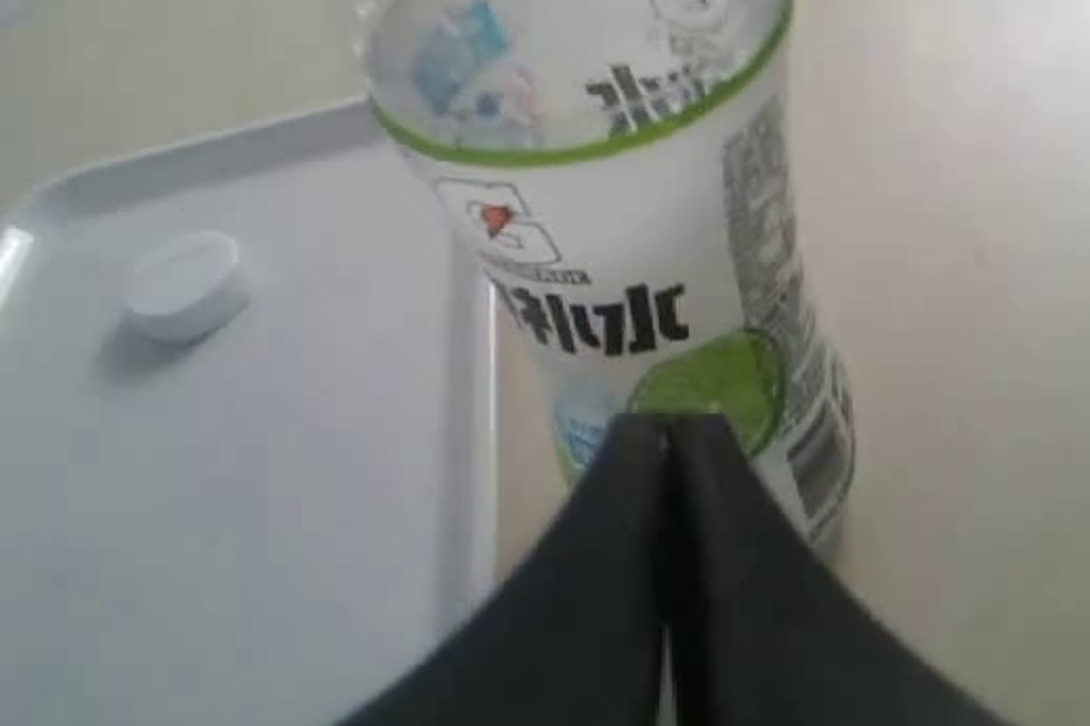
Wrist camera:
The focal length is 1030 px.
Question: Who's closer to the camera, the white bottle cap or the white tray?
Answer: white tray

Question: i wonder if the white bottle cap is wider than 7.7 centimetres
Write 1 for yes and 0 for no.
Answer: 0

